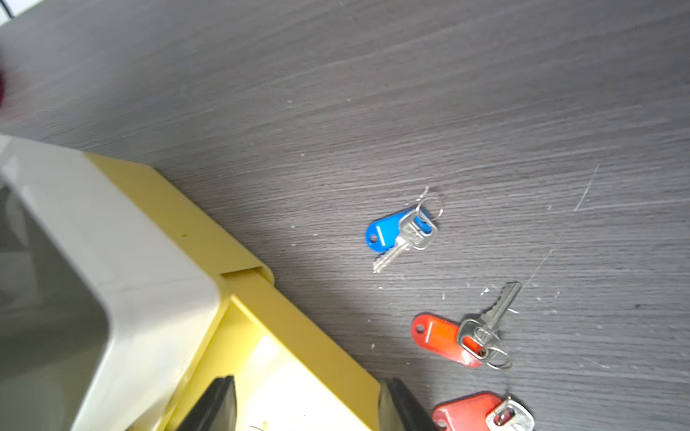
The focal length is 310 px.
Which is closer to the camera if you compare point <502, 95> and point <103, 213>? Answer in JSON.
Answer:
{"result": "point <103, 213>"}
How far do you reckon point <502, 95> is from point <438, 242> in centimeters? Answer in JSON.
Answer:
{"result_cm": 10.0}
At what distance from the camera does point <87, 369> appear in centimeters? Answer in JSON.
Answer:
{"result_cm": 12.3}
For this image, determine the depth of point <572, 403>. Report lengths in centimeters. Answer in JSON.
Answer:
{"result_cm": 20.2}
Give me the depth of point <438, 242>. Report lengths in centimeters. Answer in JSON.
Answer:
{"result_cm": 22.9}
